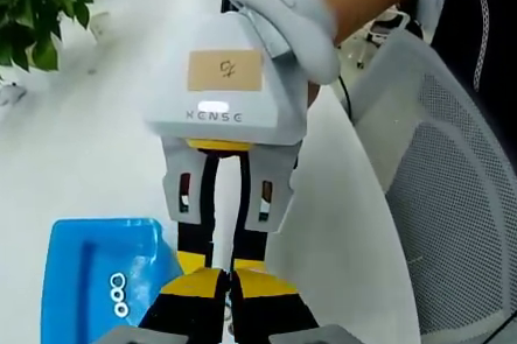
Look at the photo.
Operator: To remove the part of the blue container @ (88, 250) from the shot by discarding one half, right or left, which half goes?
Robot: left
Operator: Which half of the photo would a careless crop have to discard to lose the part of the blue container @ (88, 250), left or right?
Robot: left
